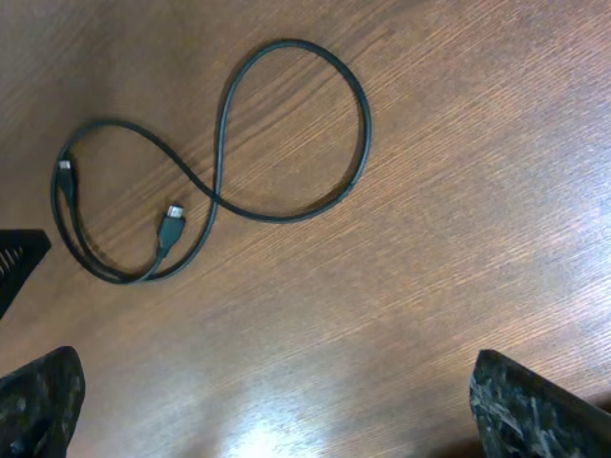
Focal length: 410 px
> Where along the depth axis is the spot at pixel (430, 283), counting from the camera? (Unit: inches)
12.8 inches
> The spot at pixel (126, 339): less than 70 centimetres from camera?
Yes
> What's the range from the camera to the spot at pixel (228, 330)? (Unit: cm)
38.5 centimetres
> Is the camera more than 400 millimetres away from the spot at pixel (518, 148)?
No
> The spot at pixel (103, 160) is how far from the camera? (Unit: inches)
15.1 inches
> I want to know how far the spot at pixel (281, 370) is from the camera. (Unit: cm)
37.9 centimetres
